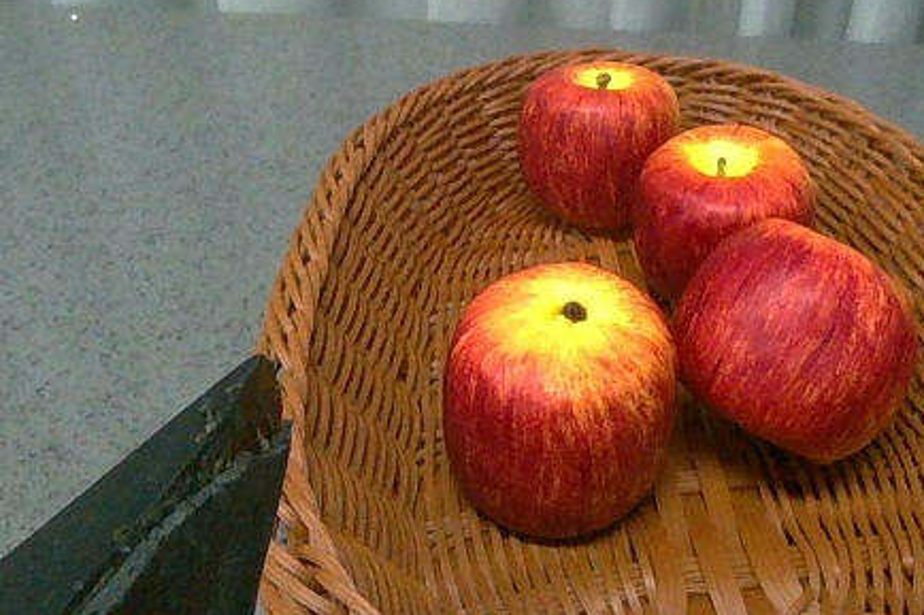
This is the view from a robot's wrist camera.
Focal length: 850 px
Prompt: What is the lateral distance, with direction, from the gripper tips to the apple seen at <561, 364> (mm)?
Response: Left by 6 millimetres.

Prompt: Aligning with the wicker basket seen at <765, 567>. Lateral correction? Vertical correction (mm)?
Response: Right by 51 millimetres, down by 143 millimetres.

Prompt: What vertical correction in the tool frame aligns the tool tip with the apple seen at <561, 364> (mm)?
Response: Down by 84 millimetres.

